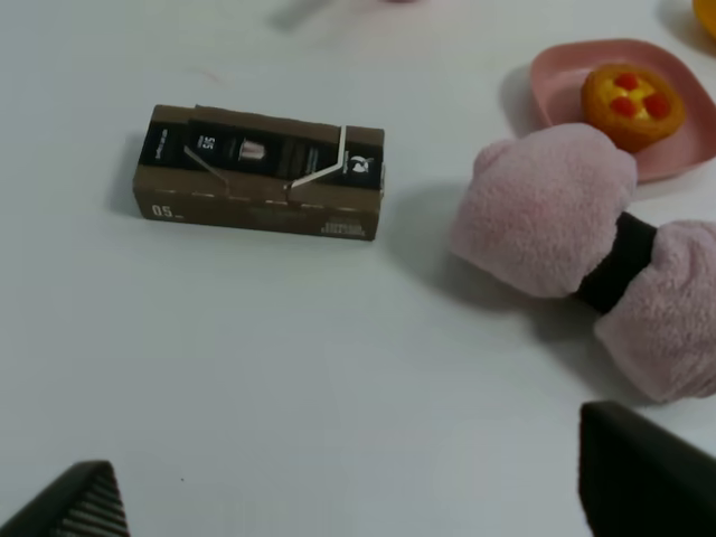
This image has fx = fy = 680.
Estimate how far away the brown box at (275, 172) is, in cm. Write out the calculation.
True size ~ 15.2 cm
Edge pixels: (140, 159), (383, 183)
Size in pixels = sqrt((383 - 140)**2 + (183 - 159)**2) = 244 px
Distance from the camera = focal length * true size / size in pixels = 680 * 15.2 / 244 = 42.4 cm
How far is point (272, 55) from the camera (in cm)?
54.0
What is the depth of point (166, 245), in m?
0.44
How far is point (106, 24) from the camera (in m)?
0.55
